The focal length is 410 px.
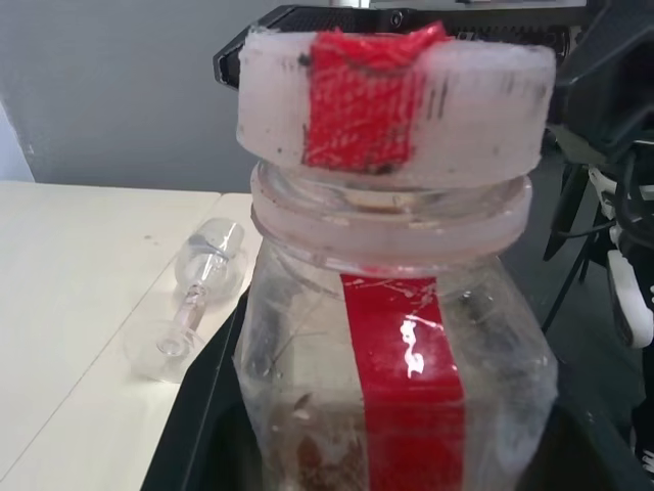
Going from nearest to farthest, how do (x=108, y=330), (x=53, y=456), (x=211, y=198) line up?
(x=53, y=456)
(x=108, y=330)
(x=211, y=198)

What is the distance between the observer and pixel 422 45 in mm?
61

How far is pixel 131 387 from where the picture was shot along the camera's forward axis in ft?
1.078

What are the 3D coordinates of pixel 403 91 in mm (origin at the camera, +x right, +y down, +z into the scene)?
(11, -23, 62)

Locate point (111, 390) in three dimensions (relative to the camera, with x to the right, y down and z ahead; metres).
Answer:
(-0.177, 0.118, 0.326)

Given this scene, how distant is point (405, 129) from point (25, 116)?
0.912 metres

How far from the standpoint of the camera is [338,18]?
109 mm

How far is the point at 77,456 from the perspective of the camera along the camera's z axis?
0.279 meters

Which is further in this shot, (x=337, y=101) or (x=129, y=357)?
(x=129, y=357)

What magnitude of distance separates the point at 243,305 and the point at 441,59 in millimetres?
52

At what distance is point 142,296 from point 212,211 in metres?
0.202

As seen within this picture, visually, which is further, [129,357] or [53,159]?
[53,159]

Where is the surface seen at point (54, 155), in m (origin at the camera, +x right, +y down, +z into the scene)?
(-0.537, -0.173, 0.781)

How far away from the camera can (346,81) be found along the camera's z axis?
6.3 cm

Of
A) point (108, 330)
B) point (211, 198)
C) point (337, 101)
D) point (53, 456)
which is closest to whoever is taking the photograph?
point (337, 101)

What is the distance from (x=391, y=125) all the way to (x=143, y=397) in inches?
13.08

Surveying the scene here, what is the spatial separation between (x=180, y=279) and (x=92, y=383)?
130 millimetres

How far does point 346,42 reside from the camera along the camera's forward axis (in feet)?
0.207

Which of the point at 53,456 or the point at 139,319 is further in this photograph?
the point at 139,319

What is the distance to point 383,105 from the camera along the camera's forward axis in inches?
2.48

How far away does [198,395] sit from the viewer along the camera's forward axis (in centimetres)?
6.2

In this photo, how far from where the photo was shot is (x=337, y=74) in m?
0.063

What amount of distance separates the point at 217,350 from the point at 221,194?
61.1 cm
